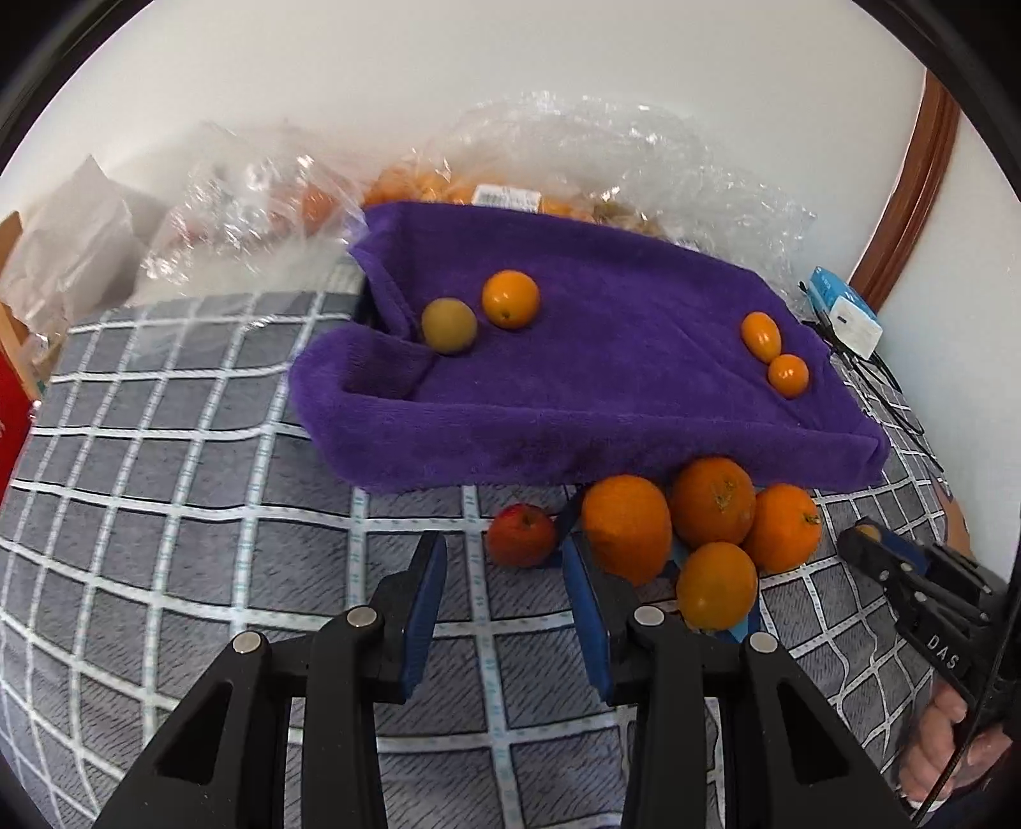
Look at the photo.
Prompt: Toward the small red fruit at x=522, y=534, does the greenish fruit at x=448, y=326 need to move up or down in the image?
Response: Down.

Prompt: Is the greenish fruit at x=448, y=326 under 4 centimetres across? Yes or no?
Response: Yes.

